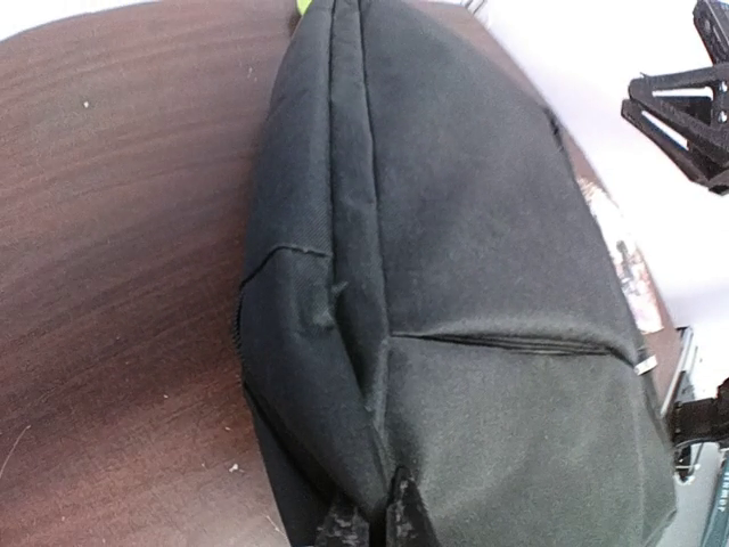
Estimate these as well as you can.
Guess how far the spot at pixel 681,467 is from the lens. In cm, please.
36.1 centimetres.
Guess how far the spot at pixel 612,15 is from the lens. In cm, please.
42.5 centimetres.
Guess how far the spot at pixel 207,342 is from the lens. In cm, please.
21.1 centimetres.
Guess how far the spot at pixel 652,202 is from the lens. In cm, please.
51.4 centimetres.
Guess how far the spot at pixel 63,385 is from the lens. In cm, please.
16.3 centimetres.
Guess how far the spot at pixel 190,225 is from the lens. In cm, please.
22.8 centimetres.
